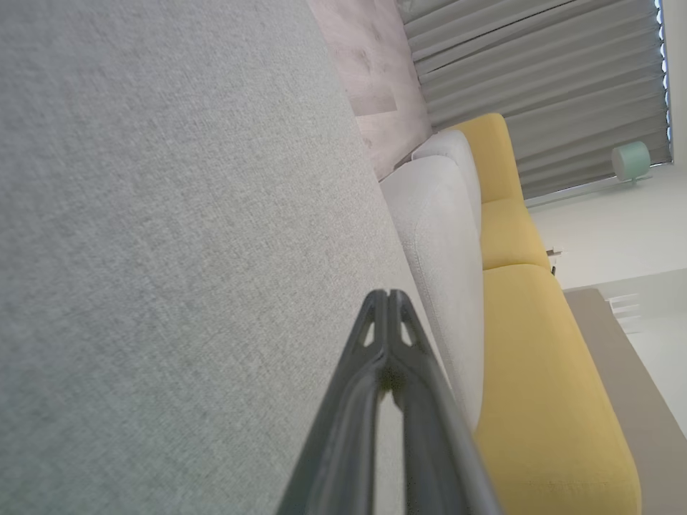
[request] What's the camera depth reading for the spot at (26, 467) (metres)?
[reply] The camera is 0.109 m from the spot at (26, 467).
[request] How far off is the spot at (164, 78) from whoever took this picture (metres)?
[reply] Looks like 0.189 m.
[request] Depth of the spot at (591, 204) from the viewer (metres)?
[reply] Looks like 2.422 m.
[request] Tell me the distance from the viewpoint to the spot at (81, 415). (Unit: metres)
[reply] Roughly 0.126 m.
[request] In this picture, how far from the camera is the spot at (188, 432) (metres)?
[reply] The spot at (188, 432) sits about 0.158 m away.
